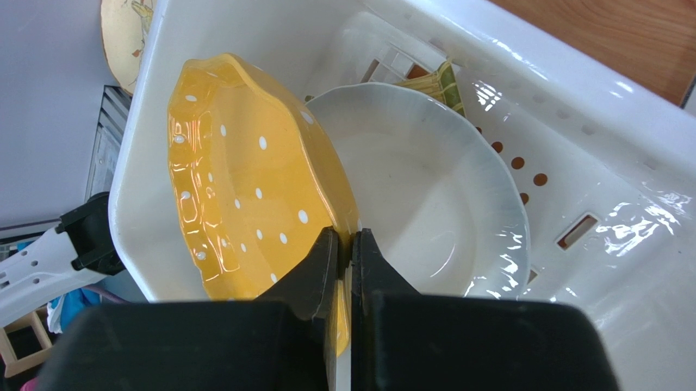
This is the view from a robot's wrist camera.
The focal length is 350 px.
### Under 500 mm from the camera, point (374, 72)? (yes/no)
yes

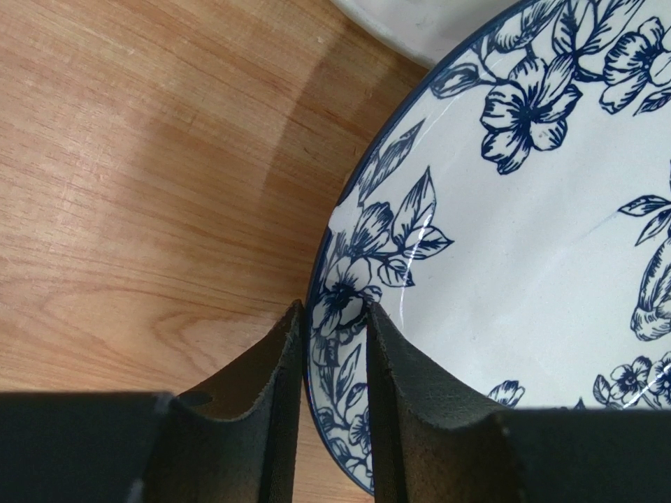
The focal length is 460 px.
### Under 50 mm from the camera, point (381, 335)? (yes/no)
no

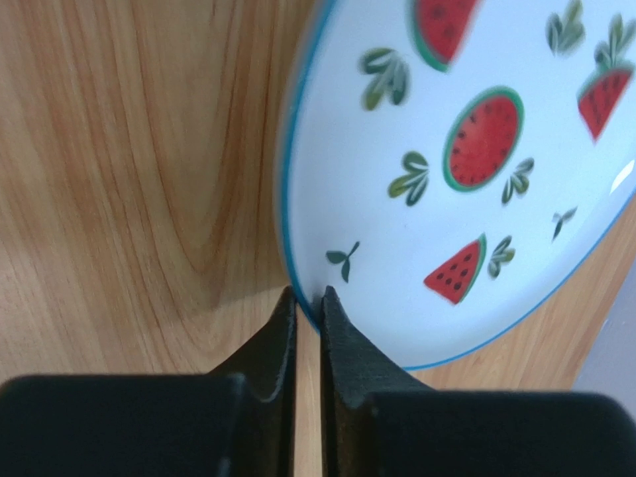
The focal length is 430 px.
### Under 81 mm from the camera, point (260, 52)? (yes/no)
no

